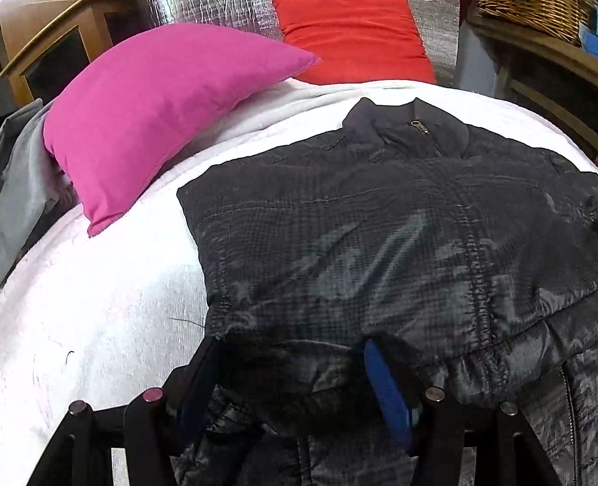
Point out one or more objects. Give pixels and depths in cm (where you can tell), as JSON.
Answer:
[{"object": "red cushion", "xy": [357, 36]}, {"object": "wicker basket", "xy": [526, 5]}, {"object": "pink cushion", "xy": [148, 112], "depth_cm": 27.1}, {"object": "wooden shelf", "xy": [548, 41]}, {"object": "white blanket", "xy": [83, 321], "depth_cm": 18.8}, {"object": "black jacket", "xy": [402, 241], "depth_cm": 13.5}]

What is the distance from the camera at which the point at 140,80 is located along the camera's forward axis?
0.915 ft

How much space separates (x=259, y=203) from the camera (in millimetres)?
181

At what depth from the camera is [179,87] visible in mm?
283

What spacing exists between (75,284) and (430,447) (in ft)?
1.093

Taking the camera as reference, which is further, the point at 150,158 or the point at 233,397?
the point at 150,158

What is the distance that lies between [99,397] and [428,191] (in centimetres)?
27.8

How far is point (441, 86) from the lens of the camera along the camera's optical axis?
0.764 metres

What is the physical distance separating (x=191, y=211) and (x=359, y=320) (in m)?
0.155

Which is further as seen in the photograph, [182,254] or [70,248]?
[70,248]

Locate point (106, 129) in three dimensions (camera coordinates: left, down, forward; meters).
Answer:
(0.247, -0.156, 0.264)

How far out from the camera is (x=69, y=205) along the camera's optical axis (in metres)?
0.367

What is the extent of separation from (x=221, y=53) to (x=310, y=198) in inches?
12.13

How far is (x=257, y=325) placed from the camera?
125 millimetres

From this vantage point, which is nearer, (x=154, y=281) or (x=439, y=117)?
(x=154, y=281)

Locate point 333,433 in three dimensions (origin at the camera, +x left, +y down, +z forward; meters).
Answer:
(-0.018, 0.093, 0.109)

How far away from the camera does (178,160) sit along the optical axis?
37.1cm

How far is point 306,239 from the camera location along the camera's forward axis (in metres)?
0.149
